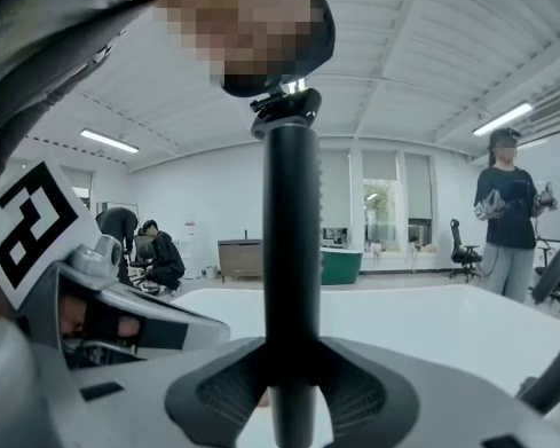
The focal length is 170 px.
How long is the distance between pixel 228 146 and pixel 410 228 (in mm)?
4062

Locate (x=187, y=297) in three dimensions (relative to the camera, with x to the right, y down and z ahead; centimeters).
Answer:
(-42.1, 31.3, 68.2)

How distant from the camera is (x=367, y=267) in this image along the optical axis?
296.0 centimetres

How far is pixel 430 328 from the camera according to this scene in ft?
1.720

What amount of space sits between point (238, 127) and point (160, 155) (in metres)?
2.005

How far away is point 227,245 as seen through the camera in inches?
112.66

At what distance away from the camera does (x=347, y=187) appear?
3.243 m

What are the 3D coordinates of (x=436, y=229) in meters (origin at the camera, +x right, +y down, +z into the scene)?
(3.203, 0.008, 2.735)

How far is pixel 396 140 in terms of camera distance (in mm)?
2931

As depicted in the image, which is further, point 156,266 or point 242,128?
point 242,128

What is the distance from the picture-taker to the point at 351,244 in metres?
3.126

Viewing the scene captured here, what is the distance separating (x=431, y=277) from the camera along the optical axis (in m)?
2.356

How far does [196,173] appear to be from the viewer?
3.556 metres

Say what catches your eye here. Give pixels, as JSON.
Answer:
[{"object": "handle", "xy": [289, 287]}]

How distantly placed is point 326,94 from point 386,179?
1949 mm

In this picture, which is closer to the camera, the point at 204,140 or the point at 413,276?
the point at 413,276

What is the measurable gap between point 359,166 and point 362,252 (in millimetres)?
1726

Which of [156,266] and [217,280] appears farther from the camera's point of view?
[217,280]
